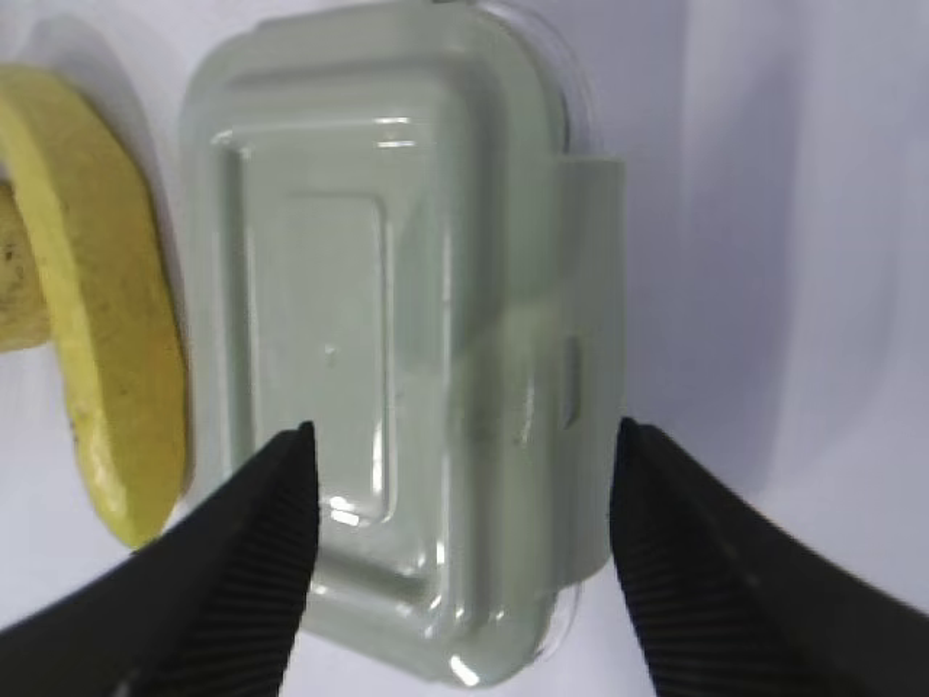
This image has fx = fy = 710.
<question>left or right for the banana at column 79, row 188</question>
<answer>Left</answer>
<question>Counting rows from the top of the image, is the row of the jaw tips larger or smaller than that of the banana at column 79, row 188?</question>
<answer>Larger</answer>
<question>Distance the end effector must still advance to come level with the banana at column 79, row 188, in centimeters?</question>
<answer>Approximately 14.1 centimeters</answer>
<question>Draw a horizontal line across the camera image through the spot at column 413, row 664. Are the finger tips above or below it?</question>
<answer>Above</answer>
